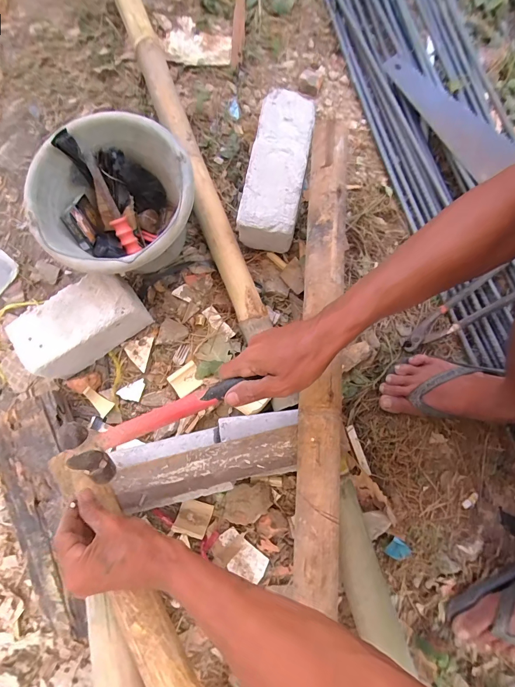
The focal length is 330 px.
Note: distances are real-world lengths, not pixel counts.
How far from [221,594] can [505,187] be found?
18.22 inches

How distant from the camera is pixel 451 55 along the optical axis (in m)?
0.686

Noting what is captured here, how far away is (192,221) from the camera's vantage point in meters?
0.658

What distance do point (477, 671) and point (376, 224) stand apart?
787mm

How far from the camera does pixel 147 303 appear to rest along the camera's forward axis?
2.110ft

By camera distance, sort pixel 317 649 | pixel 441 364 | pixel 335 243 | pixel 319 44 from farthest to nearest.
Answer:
pixel 319 44, pixel 441 364, pixel 335 243, pixel 317 649

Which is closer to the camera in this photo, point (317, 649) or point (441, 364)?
point (317, 649)

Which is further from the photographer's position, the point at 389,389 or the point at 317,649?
the point at 389,389

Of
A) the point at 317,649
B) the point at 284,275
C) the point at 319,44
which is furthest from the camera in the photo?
the point at 319,44

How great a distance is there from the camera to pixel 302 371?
34.4 centimetres

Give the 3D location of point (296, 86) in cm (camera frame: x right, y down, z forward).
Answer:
(8.2, -54.5, 69.5)

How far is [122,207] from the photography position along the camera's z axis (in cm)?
59.5

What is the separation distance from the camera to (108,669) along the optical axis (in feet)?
1.411

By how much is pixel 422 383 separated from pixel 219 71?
75.4cm

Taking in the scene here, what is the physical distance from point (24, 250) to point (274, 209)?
0.515 m

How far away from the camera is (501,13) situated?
0.707 metres

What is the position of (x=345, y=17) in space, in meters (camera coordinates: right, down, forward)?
(0.189, -0.703, 0.707)

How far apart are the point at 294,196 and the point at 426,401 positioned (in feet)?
1.350

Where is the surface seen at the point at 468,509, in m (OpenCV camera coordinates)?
(0.355, 0.279, 0.552)

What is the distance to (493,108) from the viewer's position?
0.671 metres

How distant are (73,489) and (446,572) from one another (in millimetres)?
592

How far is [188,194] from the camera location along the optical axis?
0.512 metres
